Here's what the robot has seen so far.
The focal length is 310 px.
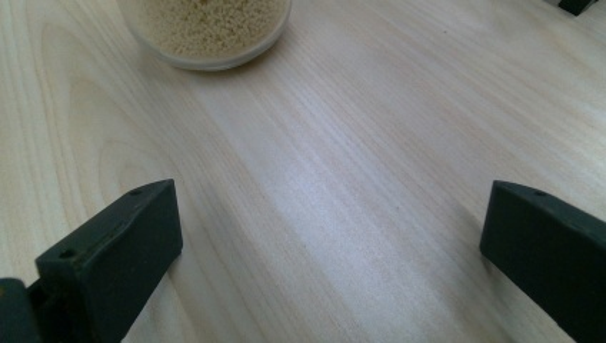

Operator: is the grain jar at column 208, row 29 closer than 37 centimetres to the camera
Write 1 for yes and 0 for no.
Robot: 1
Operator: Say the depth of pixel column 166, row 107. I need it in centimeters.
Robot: 15.9 centimetres
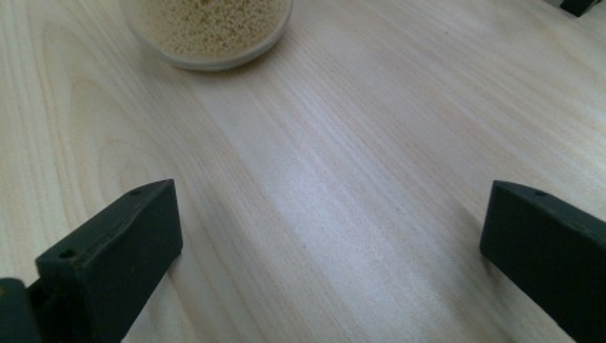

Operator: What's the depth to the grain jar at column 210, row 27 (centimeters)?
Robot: 15.1 centimetres
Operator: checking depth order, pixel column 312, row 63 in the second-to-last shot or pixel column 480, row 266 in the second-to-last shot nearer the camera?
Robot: Pixel column 480, row 266 in the second-to-last shot
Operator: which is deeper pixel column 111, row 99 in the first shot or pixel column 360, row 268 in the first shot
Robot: Pixel column 111, row 99 in the first shot
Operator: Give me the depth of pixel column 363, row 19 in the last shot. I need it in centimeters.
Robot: 18.7 centimetres
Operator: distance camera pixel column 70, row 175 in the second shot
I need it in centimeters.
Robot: 14.2 centimetres
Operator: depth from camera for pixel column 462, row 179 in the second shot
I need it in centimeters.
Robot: 14.0 centimetres
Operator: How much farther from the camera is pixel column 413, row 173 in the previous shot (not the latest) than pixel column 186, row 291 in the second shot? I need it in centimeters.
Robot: 2.2 centimetres
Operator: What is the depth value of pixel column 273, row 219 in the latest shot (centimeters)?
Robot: 13.2 centimetres
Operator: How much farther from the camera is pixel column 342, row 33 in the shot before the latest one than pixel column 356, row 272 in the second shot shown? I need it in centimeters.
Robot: 6.0 centimetres
